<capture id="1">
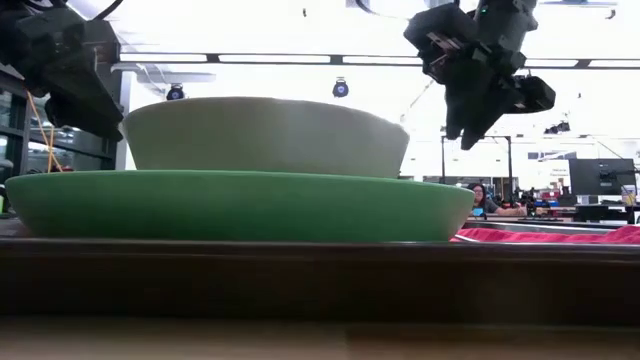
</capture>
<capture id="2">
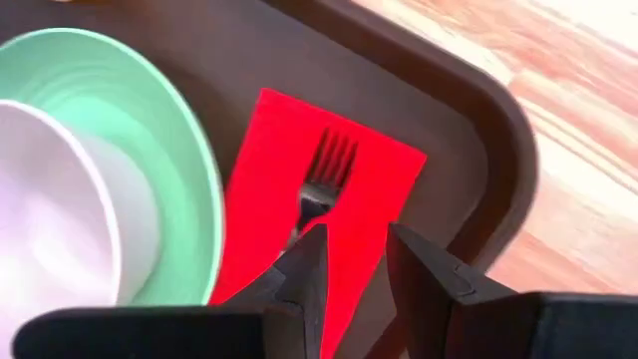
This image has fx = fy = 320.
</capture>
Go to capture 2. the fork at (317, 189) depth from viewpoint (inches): 8.4
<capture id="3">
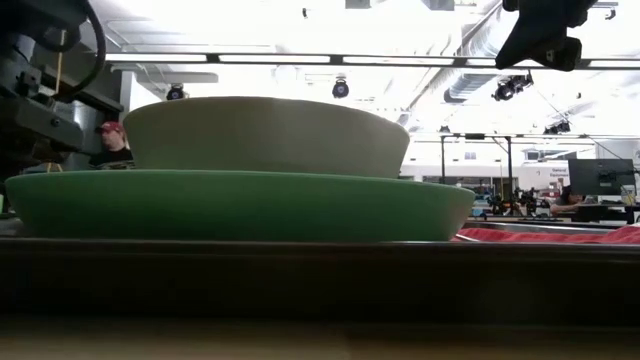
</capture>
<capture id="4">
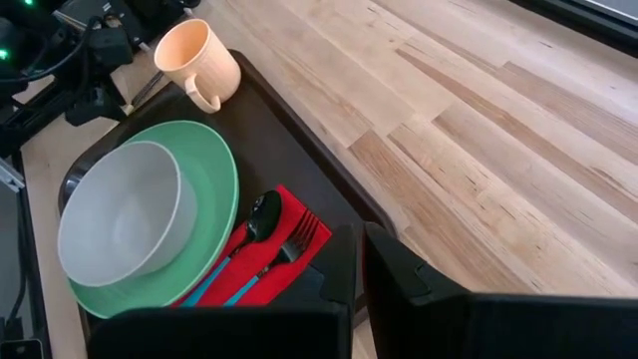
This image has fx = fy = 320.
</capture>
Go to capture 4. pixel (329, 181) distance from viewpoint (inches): 14.6
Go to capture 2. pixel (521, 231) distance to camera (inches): 7.6
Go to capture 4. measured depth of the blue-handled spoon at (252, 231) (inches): 14.2
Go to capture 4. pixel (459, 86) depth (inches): 14.6
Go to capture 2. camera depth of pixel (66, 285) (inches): 10.1
